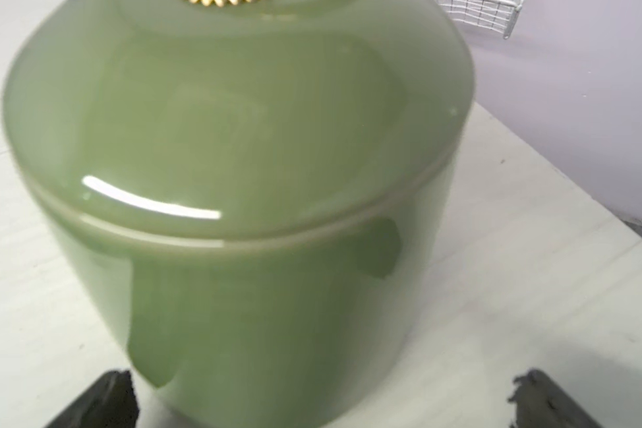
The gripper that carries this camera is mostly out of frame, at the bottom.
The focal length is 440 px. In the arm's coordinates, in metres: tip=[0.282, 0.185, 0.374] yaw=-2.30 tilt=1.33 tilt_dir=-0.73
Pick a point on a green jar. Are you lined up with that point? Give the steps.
Green jar: at (233, 144)
Where the gripper would land, going straight down: (321, 415)
Offset right in the picture ≈ -0.012 m
Offset up in the picture ≈ 0.006 m
Picture right, in the arm's axes = (cos(yaw), sin(yaw)) = (cos(-2.30), sin(-2.30)) = (-0.666, -0.746)
Picture up, in the arm's axes = (-sin(yaw), cos(yaw)) = (0.746, -0.666)
Move = offset right × picture right + offset up × picture up = -0.012 × (-0.666, -0.746) + 0.006 × (0.746, -0.666) = (0.012, 0.005) m
Goal = tip + move = (0.282, 0.185) + (0.012, 0.005) = (0.294, 0.190) m
Distance to move = √(0.012² + 0.005²) = 0.013 m
Lined up (within 0.02 m)? 0.013 < 0.02, so yes
